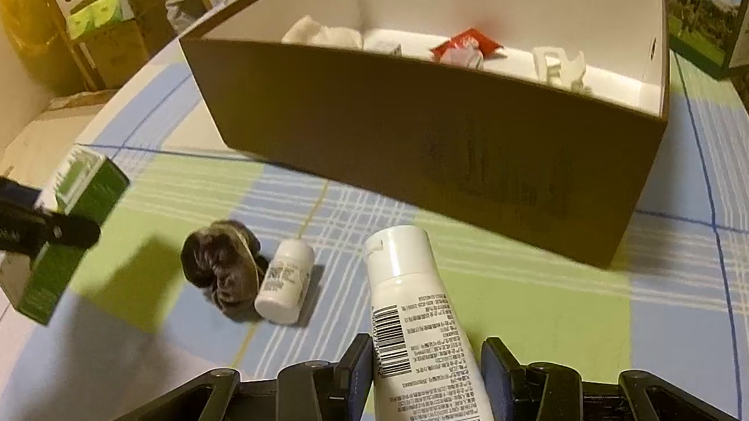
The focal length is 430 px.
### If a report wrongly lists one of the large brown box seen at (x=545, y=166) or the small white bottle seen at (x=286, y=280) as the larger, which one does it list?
the small white bottle

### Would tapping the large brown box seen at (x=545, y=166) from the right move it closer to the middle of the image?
yes

